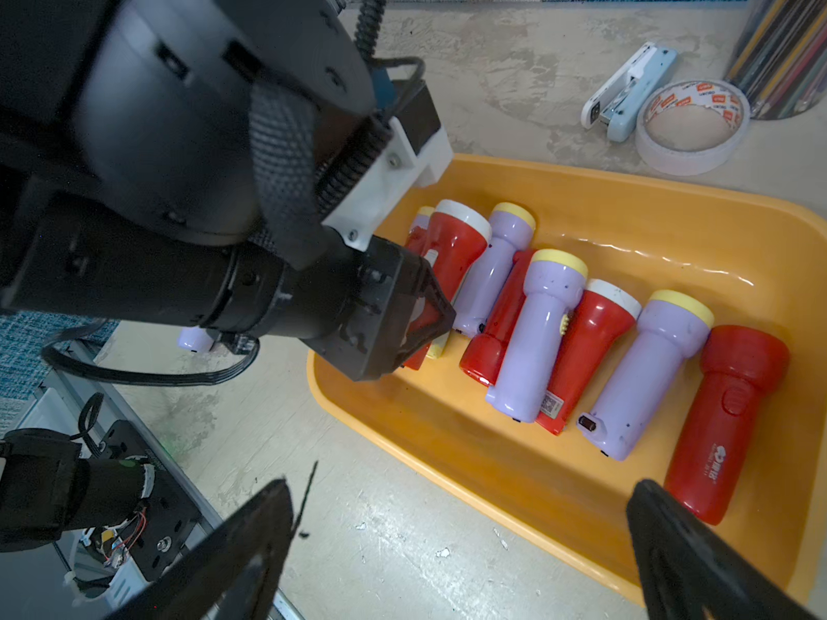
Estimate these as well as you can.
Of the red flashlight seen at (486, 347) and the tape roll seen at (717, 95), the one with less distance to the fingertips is the red flashlight.
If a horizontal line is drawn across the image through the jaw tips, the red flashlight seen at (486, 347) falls above it.
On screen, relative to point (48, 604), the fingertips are higher.
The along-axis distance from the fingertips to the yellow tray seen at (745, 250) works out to 0.195 metres.
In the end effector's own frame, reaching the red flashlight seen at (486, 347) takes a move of 0.019 metres right, 0.072 metres down and 0.188 metres forward.
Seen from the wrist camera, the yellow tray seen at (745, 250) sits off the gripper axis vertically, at 0.005 metres up.
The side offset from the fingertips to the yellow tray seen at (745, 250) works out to 0.215 metres right.
